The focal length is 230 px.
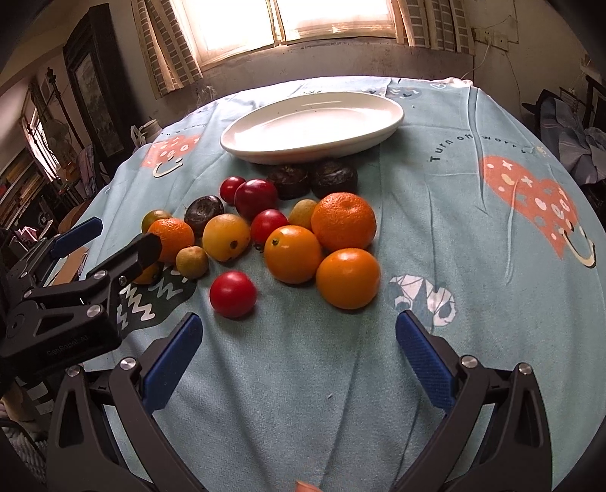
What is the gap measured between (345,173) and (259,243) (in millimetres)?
95

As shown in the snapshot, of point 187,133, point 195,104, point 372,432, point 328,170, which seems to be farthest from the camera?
point 195,104

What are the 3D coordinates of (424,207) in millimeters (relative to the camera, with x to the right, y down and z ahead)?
(102, -33, 171)

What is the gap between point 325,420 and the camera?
0.306 ft

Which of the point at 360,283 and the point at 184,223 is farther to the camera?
the point at 184,223

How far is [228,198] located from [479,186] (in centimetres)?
24.8

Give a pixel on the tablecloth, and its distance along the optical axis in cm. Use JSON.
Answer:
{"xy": [474, 211], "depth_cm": 15.4}

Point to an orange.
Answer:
(150,273)

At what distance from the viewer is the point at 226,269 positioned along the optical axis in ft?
0.58

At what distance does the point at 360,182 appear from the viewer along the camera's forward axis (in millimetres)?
211

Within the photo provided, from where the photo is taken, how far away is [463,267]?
0.423 ft

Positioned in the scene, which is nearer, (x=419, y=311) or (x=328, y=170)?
(x=419, y=311)

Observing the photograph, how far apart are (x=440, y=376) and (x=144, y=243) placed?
0.618ft

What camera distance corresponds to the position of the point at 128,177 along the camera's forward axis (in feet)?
1.16

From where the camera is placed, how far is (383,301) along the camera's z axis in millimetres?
132

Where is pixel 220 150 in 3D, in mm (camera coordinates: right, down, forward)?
(-126, -154, 330)

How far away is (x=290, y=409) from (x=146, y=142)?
4.036 feet

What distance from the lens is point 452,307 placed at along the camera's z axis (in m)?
0.12

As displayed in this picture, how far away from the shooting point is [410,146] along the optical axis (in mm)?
232
